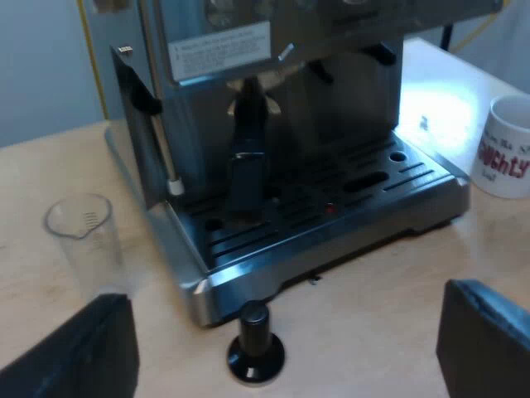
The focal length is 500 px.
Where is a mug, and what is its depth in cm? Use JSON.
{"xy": [507, 148], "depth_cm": 54.7}
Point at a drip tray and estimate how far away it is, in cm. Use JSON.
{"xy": [331, 207], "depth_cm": 49.8}
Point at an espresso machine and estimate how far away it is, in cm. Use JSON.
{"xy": [281, 124], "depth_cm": 52.5}
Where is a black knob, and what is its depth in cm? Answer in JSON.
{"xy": [256, 344], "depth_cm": 40.1}
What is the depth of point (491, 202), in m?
0.58
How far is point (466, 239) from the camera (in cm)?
54.1
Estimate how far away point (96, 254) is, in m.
0.42
